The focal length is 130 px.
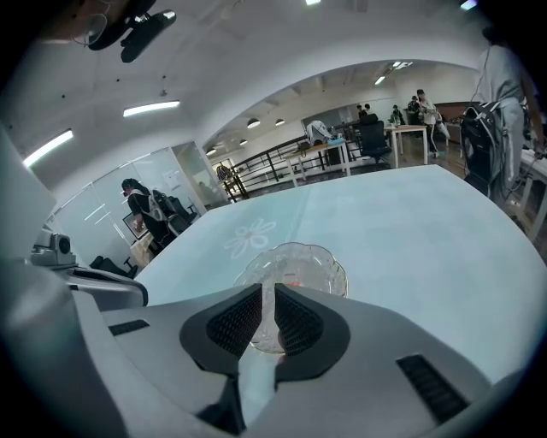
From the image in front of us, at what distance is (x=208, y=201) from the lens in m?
3.78

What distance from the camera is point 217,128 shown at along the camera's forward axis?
2825 mm

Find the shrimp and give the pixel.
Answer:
[292, 283]

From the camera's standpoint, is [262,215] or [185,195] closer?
[262,215]

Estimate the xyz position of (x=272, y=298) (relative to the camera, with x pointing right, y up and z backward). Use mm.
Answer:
(0, -116, -169)

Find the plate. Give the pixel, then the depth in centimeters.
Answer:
(320, 260), 17.5 centimeters

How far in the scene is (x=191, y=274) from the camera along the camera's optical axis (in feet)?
0.97

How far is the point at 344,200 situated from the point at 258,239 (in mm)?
240

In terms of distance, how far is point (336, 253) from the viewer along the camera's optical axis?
193 millimetres

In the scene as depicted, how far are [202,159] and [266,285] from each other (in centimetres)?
415.5

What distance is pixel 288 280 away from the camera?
184 mm

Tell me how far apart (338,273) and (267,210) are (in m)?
0.32

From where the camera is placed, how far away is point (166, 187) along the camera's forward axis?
2.49 metres

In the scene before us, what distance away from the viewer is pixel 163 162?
2384mm

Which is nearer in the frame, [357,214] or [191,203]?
[357,214]

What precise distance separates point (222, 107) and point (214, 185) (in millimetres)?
2165

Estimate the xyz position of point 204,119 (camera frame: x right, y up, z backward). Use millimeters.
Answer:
(-1829, 2681, -2751)

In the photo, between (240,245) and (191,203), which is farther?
(191,203)

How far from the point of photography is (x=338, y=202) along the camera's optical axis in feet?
1.01
